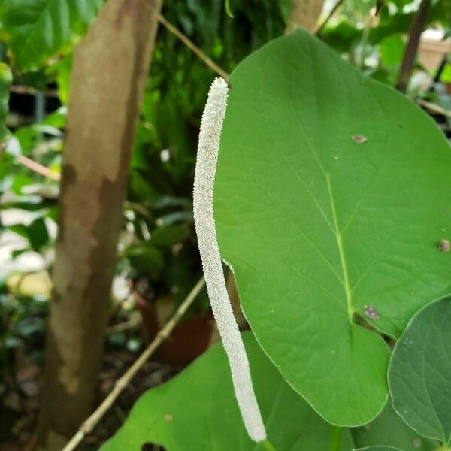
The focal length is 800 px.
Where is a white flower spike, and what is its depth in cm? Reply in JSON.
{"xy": [215, 258], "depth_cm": 27.8}
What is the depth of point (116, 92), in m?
0.530
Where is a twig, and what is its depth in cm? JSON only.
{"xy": [193, 47], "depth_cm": 44.6}
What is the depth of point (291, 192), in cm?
35.3
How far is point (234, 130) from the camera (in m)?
0.350
